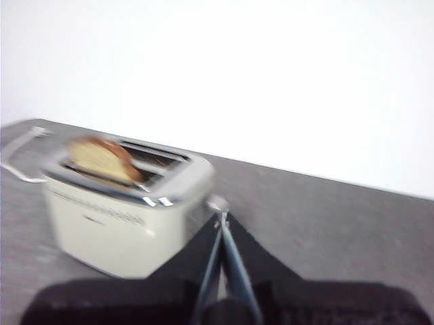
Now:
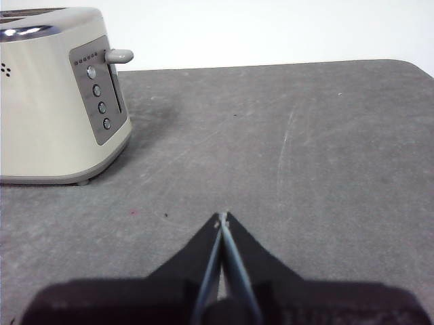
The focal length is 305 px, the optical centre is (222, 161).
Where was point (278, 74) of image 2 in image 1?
[346, 198]
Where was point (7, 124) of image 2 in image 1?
[130, 251]
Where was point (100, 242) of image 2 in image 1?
out of view
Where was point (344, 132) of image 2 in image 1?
hidden
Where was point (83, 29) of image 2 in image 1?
[199, 193]
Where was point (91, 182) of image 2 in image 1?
hidden
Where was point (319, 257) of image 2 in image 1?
out of view
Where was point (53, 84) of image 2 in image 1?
[170, 236]
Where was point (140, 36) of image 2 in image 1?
[230, 132]
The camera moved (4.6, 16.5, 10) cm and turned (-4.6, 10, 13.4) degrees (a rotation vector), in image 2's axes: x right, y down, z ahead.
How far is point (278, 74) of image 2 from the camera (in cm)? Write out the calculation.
Match in image 1: (346, 198)
Lens distortion: small
Without the rotation = (346, 198) rotated by (4.6, -10, -13.4) degrees = (290, 150)
Shift in y = 150 − 74 = 76 px
Pixels from centre = 150 − 161 = -11 px
Depth = (focal length × move down − pixels from centre × move ahead) / shift = (305 × 16.5 − (-11) × 10) / 76 = (5032.5 − (-110)) / 76 = 5142.5 / 76 = 67.7 cm
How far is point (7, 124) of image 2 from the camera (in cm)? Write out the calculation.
Match in image 1: (130, 251)
Lens distortion: small
Without the rotation = (130, 251) rotated by (4.6, -10, -13.4) degrees = (94, 256)
Shift in y = 256 − 124 = 132 px
Pixels from centre = 256 − 161 = 95 px
Depth = (focal length × move down − pixels from centre × move ahead) / shift = (305 × 16.5 − 95 × 10) / 132 = (5032.5 − 950) / 132 = 4082.5 / 132 = 30.9 cm
